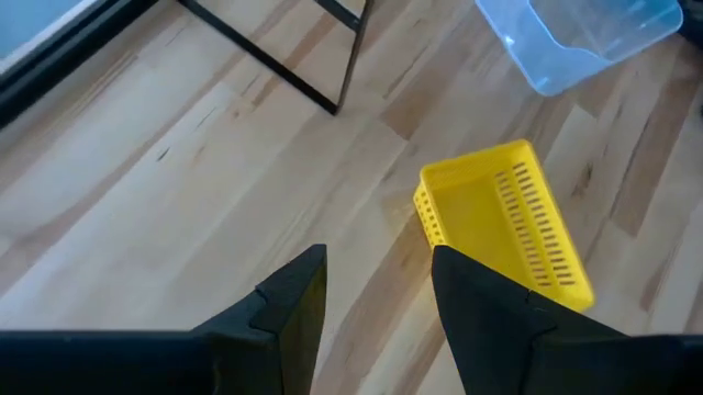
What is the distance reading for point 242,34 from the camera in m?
0.351

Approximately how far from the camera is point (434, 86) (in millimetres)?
382

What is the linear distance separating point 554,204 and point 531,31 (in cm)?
19.0

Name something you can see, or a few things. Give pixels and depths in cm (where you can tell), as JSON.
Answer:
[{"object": "clear basket", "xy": [581, 40]}, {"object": "yellow basket", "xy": [509, 224], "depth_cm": 35.9}]

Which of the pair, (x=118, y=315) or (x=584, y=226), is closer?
(x=118, y=315)

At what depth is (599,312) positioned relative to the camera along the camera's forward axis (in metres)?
0.362

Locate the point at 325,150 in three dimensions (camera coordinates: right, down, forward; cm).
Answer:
(-2.7, -4.8, 34.1)

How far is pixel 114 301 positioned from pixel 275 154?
0.177 metres

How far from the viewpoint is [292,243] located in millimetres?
316

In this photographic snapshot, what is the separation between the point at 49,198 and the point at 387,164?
28.9 centimetres

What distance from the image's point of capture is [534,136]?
39.4cm

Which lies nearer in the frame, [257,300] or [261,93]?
[257,300]

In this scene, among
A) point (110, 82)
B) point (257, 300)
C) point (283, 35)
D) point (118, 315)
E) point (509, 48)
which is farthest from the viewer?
point (509, 48)

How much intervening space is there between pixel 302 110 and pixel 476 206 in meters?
0.197

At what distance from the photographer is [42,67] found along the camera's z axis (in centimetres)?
29.4

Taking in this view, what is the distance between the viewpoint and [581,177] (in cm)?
39.4

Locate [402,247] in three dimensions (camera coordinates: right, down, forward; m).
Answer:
(0.046, 0.044, 0.335)

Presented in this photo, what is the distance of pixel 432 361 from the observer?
31.8 cm
